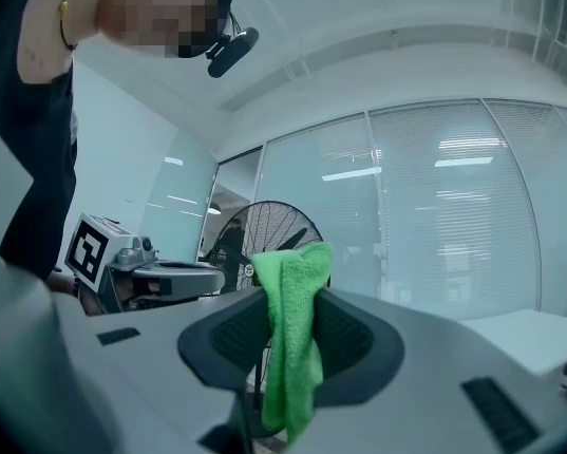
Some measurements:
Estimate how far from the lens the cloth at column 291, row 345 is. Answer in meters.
about 0.092 m
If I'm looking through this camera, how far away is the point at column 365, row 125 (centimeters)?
about 104.4 cm
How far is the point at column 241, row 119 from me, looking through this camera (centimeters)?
about 214.3 cm
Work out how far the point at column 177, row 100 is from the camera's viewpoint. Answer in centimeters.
about 165.1 cm
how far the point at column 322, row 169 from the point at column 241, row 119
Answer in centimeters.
about 183.8 cm
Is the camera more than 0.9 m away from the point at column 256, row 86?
yes
